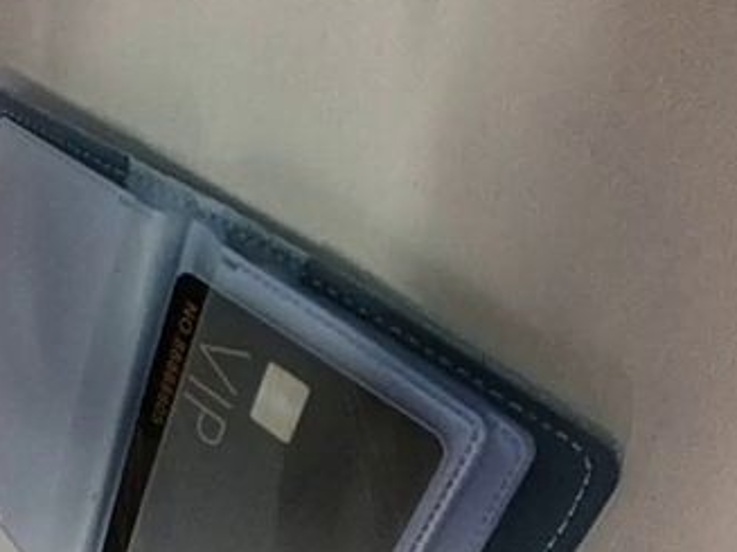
farther item, the point at [478, 487] vs the point at [73, 16] ... point at [73, 16]
depth at the point at [616, 406] (cm) ... 10
the point at [526, 282] observed depth (cm) ... 11
depth offset the point at [158, 41] relative to the point at [578, 102] (cm) ... 4
the point at [300, 517] depth value (cm) ... 12
dist the point at [478, 487] to the point at [158, 41] (cm) ... 10
the point at [73, 16] to the point at [616, 406] straight line (cm) ... 13
